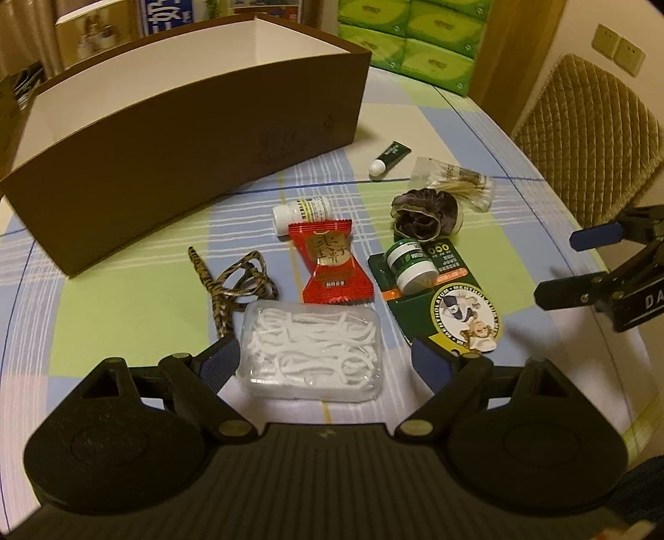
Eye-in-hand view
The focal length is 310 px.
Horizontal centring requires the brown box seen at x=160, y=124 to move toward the right.
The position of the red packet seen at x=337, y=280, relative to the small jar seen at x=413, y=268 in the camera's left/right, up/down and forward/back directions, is 54mm to the left, 8mm down and 1mm forward.
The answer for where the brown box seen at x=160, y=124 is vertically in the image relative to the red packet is up.
